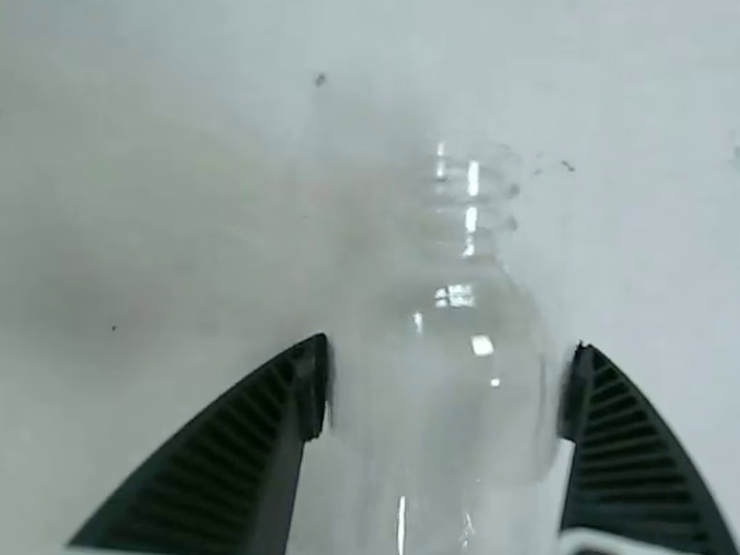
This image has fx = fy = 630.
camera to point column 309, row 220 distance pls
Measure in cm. 13.5
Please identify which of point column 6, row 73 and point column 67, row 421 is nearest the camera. point column 6, row 73
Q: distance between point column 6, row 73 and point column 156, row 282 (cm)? 4.9
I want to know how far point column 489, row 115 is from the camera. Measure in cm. 12.9
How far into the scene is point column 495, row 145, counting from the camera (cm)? 13.0
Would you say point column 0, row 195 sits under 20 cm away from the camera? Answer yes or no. Yes.
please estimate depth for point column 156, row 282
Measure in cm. 13.9
